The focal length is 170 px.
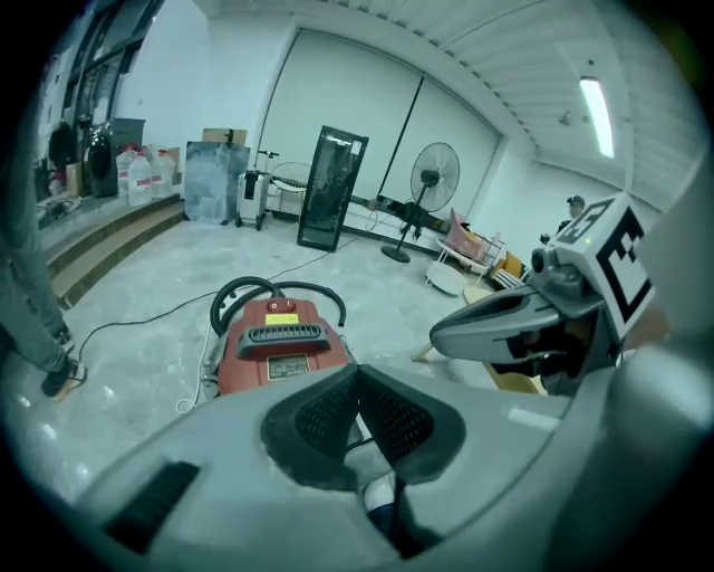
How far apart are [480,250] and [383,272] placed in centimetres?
164.6

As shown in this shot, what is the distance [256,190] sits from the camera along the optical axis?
4.133ft

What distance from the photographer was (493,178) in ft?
6.77

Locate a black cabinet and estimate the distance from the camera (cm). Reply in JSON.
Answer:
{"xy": [329, 184], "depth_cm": 124.5}

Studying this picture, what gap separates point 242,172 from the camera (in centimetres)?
137.3

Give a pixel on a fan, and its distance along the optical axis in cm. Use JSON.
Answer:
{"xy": [434, 180], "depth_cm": 157.7}

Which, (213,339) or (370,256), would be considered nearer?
(213,339)

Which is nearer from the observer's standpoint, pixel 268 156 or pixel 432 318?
pixel 432 318

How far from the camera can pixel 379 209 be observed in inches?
92.16

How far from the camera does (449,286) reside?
1.55 m

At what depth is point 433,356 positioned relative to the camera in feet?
2.81

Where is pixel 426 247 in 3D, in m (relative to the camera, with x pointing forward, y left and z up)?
(2.675, -1.220, 0.550)

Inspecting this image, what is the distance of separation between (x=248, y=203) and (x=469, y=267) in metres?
3.26

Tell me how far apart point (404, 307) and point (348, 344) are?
1.906ft

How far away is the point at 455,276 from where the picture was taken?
5.423ft

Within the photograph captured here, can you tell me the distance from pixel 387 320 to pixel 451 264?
224.0 cm

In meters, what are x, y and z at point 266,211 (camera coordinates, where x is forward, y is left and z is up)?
(1.824, 1.065, 0.829)

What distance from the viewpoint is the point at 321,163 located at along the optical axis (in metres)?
1.14

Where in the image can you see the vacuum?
(277, 341)

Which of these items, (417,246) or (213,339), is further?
(417,246)
